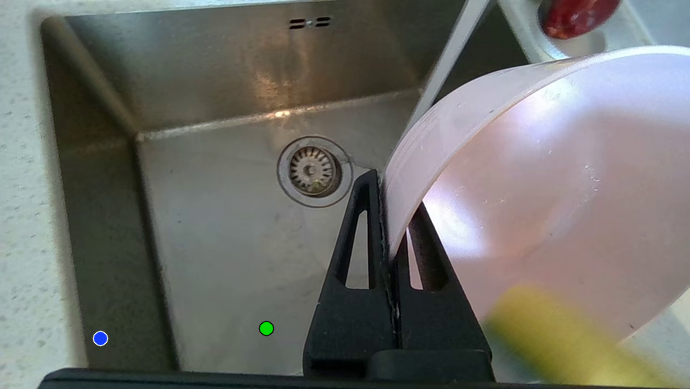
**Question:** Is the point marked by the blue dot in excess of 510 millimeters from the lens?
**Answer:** No.

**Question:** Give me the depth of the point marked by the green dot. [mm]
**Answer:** Approximately 456 millimeters.

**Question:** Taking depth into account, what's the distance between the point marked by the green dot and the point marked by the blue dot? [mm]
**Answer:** Approximately 225 millimeters.

